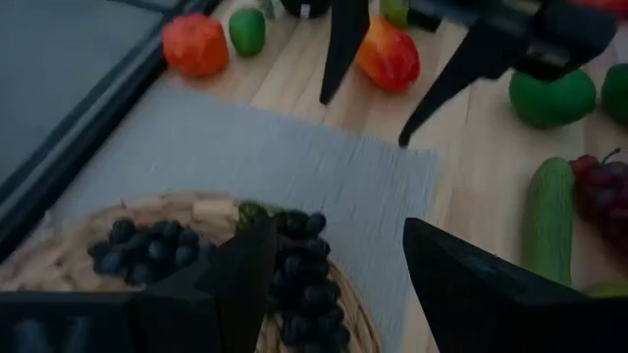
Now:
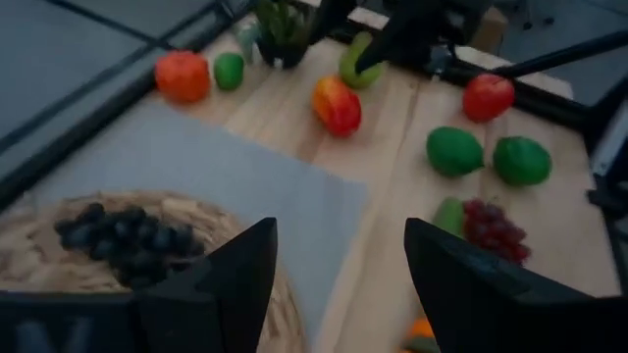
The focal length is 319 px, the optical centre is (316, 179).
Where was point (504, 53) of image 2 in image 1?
out of view
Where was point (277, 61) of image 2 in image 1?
[304, 8]
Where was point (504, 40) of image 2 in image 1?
out of view
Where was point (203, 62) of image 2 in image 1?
[217, 25]
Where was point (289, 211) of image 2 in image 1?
[343, 198]
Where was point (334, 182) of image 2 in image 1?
[394, 155]
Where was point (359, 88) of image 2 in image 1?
[410, 25]
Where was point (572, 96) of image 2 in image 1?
out of view
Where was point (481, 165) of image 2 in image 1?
[592, 110]
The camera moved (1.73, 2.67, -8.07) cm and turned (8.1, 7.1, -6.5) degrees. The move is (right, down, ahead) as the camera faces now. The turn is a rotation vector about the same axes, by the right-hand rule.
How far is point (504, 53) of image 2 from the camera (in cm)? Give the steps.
Match in image 1: out of view, so can't triangulate
Estimated depth ≈ 271.0 cm
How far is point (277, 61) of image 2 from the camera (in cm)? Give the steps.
Match in image 1: (304, 8)
Lens distortion: small
With the camera's turn undone = (304, 8) rotated by (-8.1, -7.1, 6.5) degrees = (282, 59)
Shift in x = 282 - 277 = 5 px, too small to triangulate
Estimated depth ≈ 55.8 cm
